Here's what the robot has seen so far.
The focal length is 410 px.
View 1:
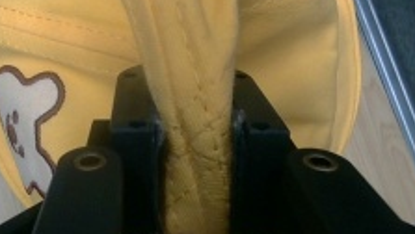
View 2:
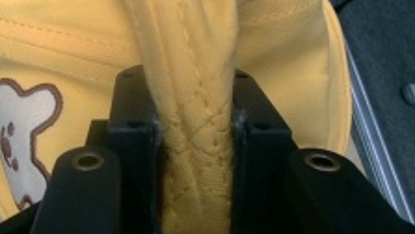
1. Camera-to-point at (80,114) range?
Maybe 11.9 cm.
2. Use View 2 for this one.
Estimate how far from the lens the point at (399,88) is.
Somewhere near 147.9 cm.
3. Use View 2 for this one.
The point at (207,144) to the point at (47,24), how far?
About 6.8 cm, straight-line.
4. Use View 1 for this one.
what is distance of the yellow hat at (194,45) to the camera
Close to 8.1 cm.
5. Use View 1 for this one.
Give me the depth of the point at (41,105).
Approximately 11.9 cm.
